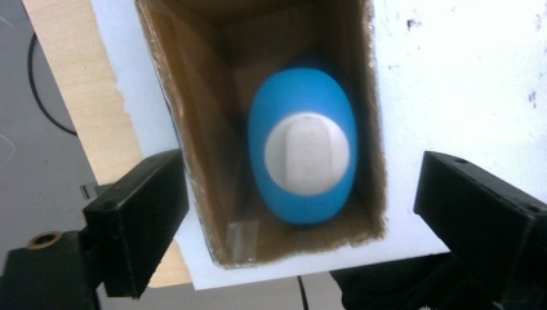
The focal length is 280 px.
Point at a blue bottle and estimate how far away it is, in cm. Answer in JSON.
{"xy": [303, 151], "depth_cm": 10.2}
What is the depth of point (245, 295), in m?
1.197
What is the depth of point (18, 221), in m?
1.180
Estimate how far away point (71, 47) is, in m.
0.305
